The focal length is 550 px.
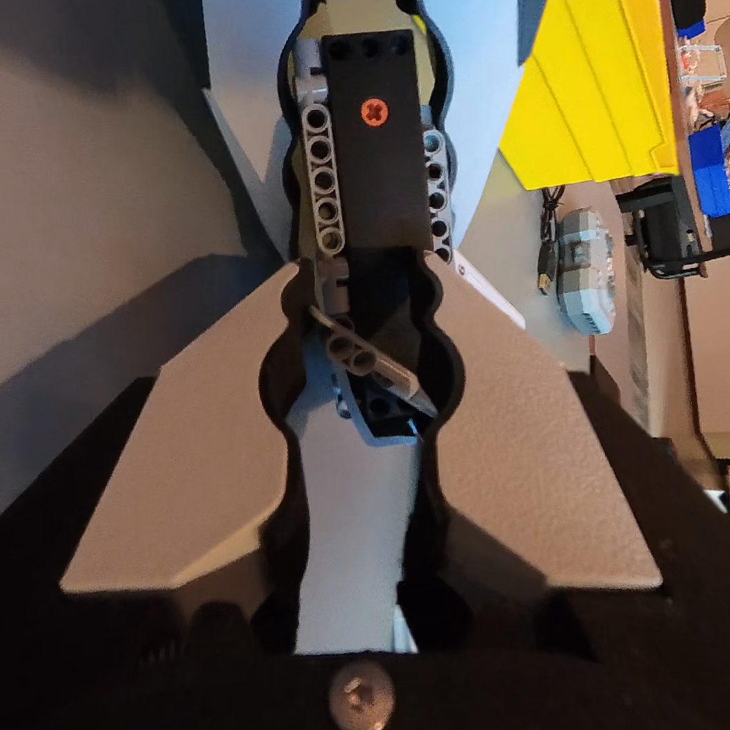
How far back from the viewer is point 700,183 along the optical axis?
198.6 centimetres

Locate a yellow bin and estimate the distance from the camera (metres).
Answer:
[588, 51], 0.279 metres

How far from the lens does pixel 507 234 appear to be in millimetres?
373

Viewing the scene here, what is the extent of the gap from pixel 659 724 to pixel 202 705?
4.0cm

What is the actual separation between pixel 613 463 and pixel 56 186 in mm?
134

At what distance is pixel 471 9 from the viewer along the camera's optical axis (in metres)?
0.133

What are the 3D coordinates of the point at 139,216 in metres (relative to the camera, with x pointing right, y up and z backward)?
(-0.061, 0.042, -0.148)

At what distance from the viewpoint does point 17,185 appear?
0.406ft

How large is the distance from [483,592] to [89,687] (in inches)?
1.76

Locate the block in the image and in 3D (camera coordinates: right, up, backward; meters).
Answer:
(377, 166), at (0.004, 0.055, -0.144)

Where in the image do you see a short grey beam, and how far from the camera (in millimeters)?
(356, 355), 155 millimeters

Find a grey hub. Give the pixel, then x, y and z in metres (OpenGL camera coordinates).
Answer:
(585,273), at (0.177, 0.078, -0.432)

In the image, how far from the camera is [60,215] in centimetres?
13.1

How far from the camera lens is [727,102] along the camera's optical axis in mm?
2200

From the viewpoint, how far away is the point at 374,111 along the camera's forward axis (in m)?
0.140

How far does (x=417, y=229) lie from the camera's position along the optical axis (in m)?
0.149

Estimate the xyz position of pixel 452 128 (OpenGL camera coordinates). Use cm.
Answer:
(2.6, 6.9, -15.3)

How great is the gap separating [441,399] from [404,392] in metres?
0.052
